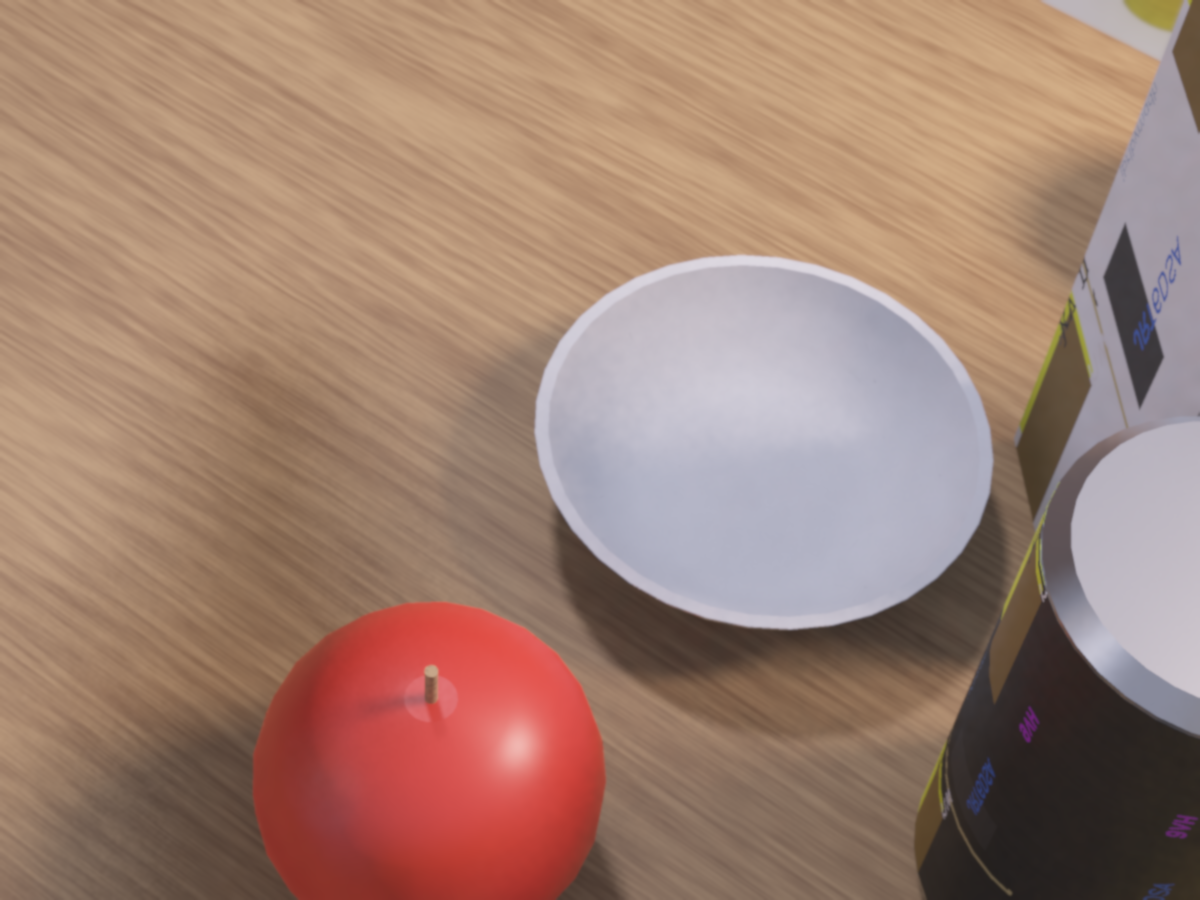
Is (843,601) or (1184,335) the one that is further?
(843,601)

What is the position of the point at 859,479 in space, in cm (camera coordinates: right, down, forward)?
(6.2, 0.7, 50.4)

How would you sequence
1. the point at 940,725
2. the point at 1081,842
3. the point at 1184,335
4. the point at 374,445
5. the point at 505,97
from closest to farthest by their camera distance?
the point at 1081,842, the point at 1184,335, the point at 940,725, the point at 374,445, the point at 505,97

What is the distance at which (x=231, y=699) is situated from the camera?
463mm

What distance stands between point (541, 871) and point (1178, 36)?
0.656 feet

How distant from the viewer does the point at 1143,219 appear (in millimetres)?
427

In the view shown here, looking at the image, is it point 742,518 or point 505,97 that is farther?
point 505,97

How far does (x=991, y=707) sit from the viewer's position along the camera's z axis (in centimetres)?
38.7

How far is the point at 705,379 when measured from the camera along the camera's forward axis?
51.7 centimetres

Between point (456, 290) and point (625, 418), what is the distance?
60 millimetres

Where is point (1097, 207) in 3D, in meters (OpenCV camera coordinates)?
(0.133, -0.065, 0.566)

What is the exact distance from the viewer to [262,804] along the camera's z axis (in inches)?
15.95

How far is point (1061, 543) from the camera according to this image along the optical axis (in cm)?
35.5

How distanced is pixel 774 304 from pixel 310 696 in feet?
0.57

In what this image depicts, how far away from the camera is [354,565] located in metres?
0.48

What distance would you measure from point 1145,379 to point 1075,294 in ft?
0.15

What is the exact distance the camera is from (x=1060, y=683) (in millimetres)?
356

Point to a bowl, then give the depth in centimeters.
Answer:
[763, 442], 50.8 centimeters
